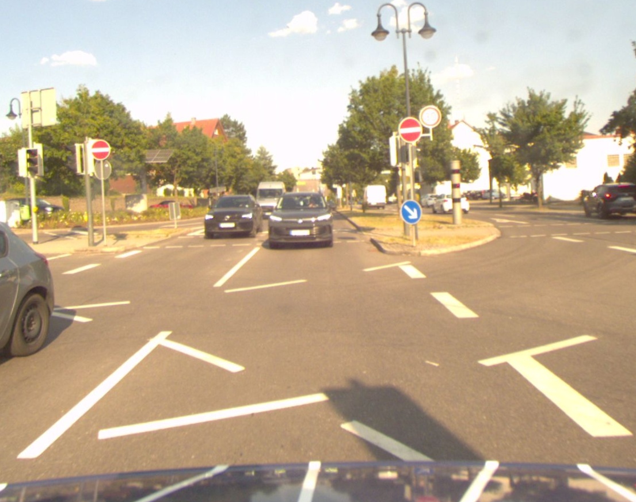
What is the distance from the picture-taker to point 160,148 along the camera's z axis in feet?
139

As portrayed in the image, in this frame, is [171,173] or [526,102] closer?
[526,102]

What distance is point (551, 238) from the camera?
1670 cm

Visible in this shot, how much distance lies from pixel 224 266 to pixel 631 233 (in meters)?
14.0

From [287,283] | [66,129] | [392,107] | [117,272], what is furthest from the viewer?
[66,129]

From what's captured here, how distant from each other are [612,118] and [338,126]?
44.2 feet

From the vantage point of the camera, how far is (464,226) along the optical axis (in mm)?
21818

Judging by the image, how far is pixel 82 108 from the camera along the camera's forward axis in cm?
3037

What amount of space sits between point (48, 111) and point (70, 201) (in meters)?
33.7

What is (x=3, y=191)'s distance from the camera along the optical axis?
4522 centimetres

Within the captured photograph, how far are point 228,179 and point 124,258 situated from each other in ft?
156

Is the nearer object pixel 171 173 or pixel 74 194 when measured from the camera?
pixel 171 173

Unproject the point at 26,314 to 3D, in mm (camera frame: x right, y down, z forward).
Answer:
(-2941, 618, 5340)

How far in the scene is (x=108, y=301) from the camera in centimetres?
876

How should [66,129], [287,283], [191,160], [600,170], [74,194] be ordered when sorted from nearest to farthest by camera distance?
1. [287,283]
2. [66,129]
3. [191,160]
4. [600,170]
5. [74,194]

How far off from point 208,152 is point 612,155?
1300 inches

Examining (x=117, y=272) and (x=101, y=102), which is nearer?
(x=117, y=272)

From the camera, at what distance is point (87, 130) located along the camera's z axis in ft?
96.4

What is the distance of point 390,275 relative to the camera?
10.7 meters

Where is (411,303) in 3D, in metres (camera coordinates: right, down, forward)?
(1.42, 0.76, 8.10)

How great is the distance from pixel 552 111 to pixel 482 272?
2789 centimetres

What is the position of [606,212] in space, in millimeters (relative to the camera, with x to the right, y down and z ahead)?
(12634, -1758, 23004)

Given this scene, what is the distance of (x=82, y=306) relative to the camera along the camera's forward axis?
27.7ft
